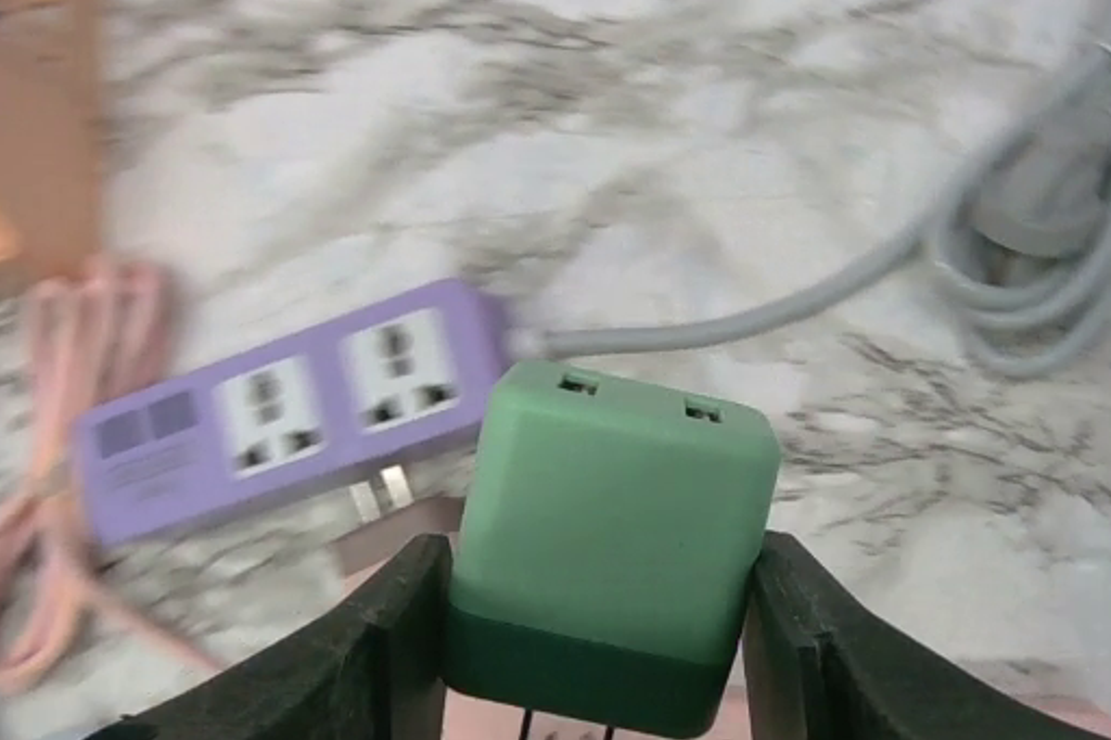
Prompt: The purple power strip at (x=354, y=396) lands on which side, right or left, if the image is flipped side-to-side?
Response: right

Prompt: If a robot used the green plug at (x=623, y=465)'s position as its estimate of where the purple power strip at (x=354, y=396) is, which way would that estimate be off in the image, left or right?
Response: right

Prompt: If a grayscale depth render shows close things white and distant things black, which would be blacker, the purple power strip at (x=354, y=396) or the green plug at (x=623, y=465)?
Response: the purple power strip

